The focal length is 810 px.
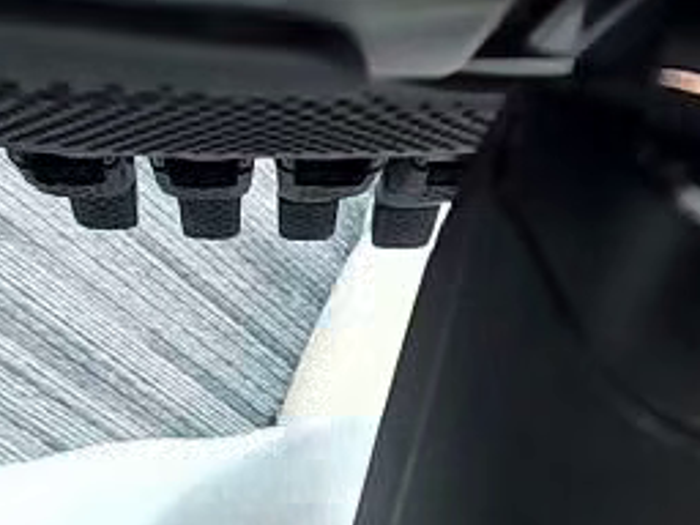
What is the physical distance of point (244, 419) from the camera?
1.730 ft

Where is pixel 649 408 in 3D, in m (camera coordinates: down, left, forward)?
(0.009, -0.017, 0.049)

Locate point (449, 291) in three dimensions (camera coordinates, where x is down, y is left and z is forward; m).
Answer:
(0.002, -0.007, 0.061)

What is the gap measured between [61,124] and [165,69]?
29 millimetres

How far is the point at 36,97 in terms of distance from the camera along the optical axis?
7.6 centimetres

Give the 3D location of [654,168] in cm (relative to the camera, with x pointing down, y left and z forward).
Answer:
(-0.6, -1.8, 5.2)

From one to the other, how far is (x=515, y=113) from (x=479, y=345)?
17mm

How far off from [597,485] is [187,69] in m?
0.039

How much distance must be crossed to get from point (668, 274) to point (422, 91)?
23mm

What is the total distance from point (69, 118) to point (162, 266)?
0.446 metres

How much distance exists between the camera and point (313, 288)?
1.945ft

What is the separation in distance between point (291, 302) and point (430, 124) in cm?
50.9

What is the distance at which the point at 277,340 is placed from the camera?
562mm

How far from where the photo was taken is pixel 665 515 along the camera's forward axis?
0.050 m

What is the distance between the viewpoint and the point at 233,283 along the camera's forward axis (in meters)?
0.549

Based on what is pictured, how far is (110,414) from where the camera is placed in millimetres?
468

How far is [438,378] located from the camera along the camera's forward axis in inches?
2.37

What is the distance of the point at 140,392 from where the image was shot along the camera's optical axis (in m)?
0.484
